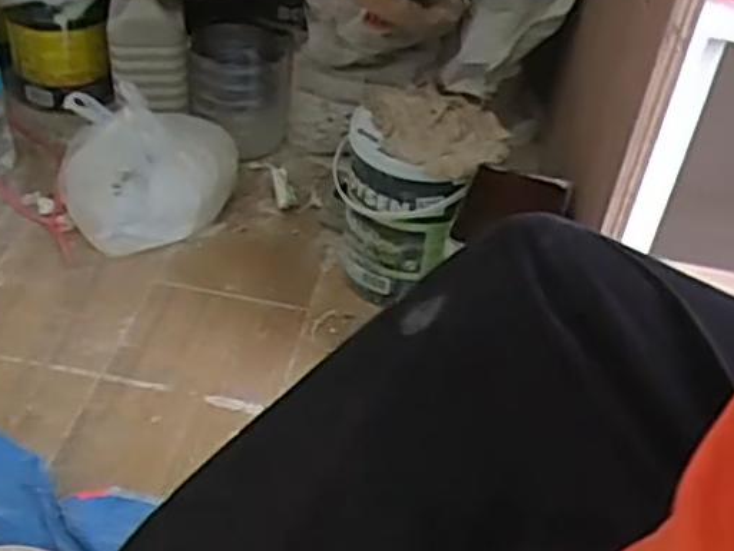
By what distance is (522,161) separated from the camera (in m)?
1.46

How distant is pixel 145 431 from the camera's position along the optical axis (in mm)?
942

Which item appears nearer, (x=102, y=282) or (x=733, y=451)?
(x=733, y=451)

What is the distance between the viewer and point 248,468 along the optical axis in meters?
0.57

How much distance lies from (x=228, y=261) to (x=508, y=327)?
29.13 inches

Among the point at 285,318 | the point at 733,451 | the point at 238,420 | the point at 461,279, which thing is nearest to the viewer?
the point at 733,451

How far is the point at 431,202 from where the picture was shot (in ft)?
3.34

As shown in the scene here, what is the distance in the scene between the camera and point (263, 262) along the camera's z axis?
1.18 meters

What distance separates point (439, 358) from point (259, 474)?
5.83 inches

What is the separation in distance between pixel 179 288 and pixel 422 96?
1.269 feet

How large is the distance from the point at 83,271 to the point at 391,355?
2.352 feet

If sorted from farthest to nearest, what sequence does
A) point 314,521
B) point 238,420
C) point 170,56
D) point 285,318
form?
point 170,56 > point 285,318 > point 238,420 > point 314,521

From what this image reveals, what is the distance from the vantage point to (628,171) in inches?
27.30

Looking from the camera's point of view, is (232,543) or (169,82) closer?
(232,543)

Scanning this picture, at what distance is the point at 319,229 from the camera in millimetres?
1251

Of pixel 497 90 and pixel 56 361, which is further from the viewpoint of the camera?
pixel 497 90

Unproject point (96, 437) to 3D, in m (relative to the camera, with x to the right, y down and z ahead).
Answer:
(-0.286, 0.171, 0.921)

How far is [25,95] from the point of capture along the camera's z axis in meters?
1.44

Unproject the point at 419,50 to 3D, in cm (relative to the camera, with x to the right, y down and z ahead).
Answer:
(7.7, -32.9, 130.3)

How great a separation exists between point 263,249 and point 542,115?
505 millimetres

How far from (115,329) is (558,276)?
2.346ft

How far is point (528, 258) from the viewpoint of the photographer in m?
0.47

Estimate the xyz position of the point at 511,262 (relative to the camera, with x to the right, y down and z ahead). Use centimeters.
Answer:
(7.6, -0.7, 46.9)
